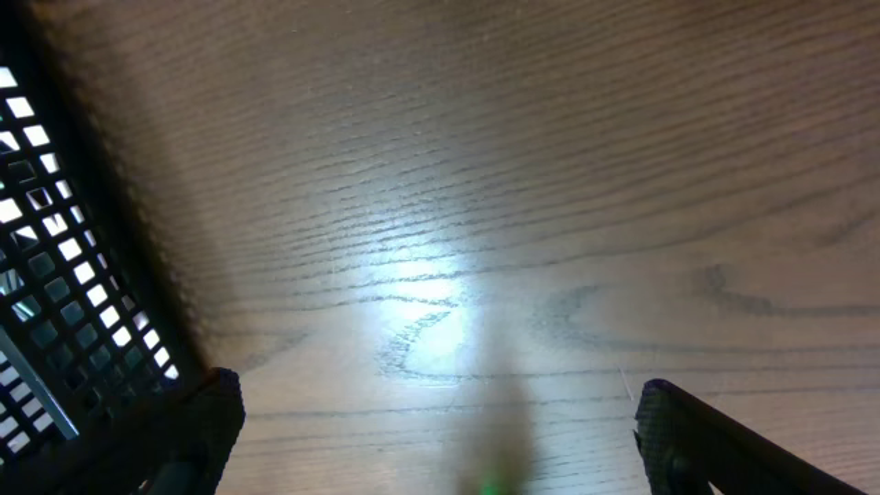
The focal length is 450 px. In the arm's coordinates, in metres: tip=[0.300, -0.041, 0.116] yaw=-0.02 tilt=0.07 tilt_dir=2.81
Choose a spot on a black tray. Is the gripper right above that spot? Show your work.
Black tray: pixel (57, 275)
Where the gripper would land: (455, 210)
Gap right in the picture ≈ -0.170 m
Gap up in the picture ≈ -0.018 m
Picture right, in the arm's axes = (cos(yaw), sin(yaw)) = (cos(-0.02), sin(-0.02)) = (1.000, -0.020)
Picture up, in the arm's axes = (-sin(yaw), cos(yaw)) = (0.020, 1.000)
Move = gap right × picture right + gap up × picture up = -0.170 × (1.000, -0.020) + (-0.018) × (0.020, 1.000) = (-0.170, -0.015) m
New position = tip + move = (0.300, -0.041) + (-0.170, -0.015) = (0.130, -0.056) m
Distance to move = √((-0.170)² + (-0.015)²) = 0.171 m
Lined up (within 0.02 m)? 0.171 ≥ 0.02, so no
